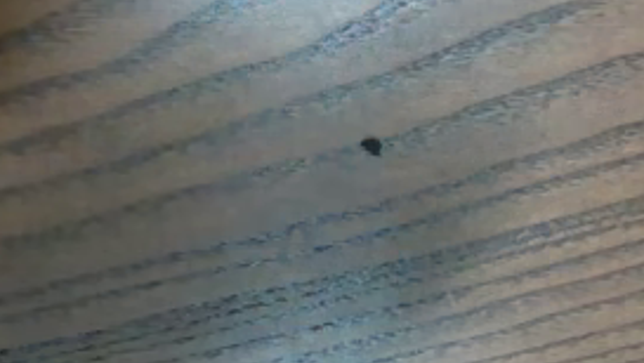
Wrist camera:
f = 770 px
[request] does the spot at pixel x=562, y=62 exceed 30 centimetres in distance from the camera
Answer yes or no.
[reply] No.
[request] does the spot at pixel x=133, y=135 exceed 9.4 centimetres in distance from the camera
Answer yes or no.
[reply] Yes.
[request] does the spot at pixel x=281, y=102 exceed 6.1 centimetres in distance from the camera
Answer yes or no.
[reply] Yes.
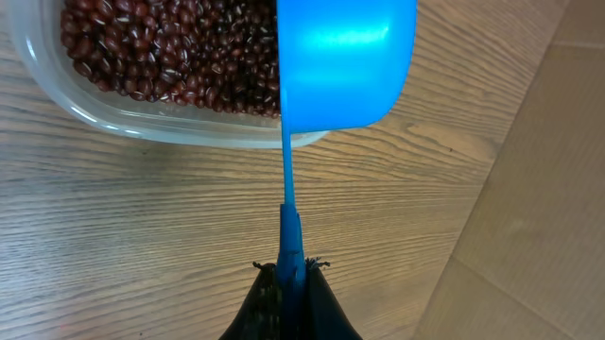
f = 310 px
[request] does the spot at pixel x=125, y=243 exceed 50 centimetres in distance from the camera
Answer yes or no.
[reply] No.
[request] does the spot at pixel x=248, y=153 exceed 40 centimetres in distance from the camera
Answer yes or no.
[reply] No.
[request] does the spot at pixel x=142, y=130 exceed 20 centimetres in distance from the camera
Answer yes or no.
[reply] No.
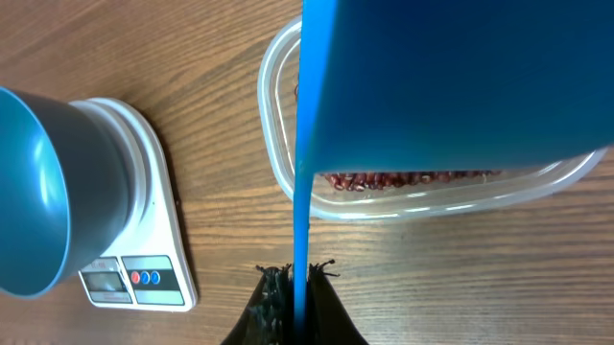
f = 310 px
[request] does the spot at pixel x=141, y=62 exceed 50 centimetres in distance from the camera
Answer yes or no.
[reply] No.
[request] does the spot at pixel x=152, y=157 exceed 48 centimetres in distance from the camera
Answer yes or no.
[reply] No.
[request] does the spot at pixel x=470, y=182 exceed 23 centimetres in distance from the camera
Answer yes or no.
[reply] No.
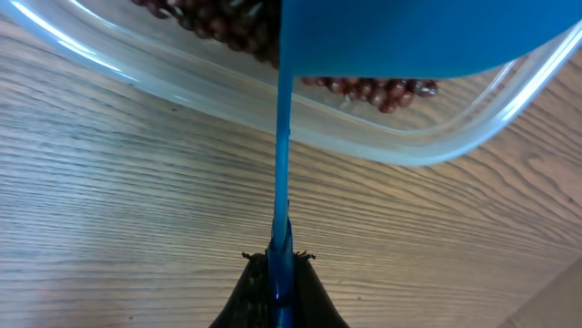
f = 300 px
[request] does the spot at pixel x=354, y=224 exceed 40 centimetres in distance from the camera
Answer yes or no.
[reply] No.
[request] does the spot at pixel x=115, y=37 exceed 5 centimetres in distance from the camera
Answer yes or no.
[reply] Yes.
[request] does the spot at pixel x=411, y=115 exceed 40 centimetres in distance from the camera
Answer yes or no.
[reply] No.
